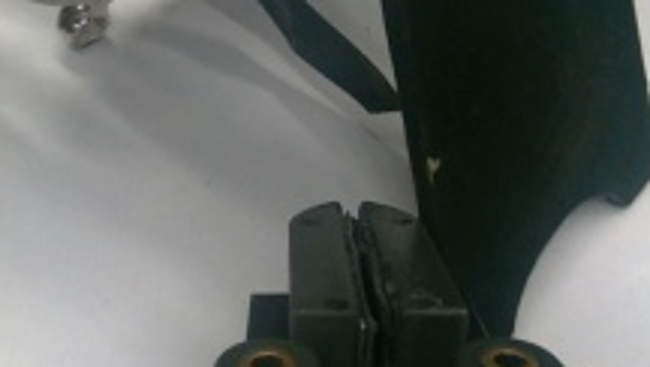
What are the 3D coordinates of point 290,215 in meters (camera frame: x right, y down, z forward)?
(-0.007, 0.007, 0.133)

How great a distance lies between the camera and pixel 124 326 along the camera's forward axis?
0.12 m

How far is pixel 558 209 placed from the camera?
0.425 ft

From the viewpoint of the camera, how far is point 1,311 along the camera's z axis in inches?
4.65

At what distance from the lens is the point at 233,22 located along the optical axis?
0.547ft

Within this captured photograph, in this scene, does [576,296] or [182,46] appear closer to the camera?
[576,296]

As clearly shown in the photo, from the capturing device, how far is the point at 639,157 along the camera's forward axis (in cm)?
13.9

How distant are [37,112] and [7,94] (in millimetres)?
10

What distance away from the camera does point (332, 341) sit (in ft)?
0.23

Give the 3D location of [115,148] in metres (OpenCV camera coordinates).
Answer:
(-0.046, -0.007, 0.142)

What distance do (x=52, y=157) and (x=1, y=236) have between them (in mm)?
21

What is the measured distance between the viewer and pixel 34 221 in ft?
0.43

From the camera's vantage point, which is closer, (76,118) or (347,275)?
(347,275)

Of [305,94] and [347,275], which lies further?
[305,94]

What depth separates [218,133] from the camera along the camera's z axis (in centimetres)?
14.5

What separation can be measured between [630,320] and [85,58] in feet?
0.43
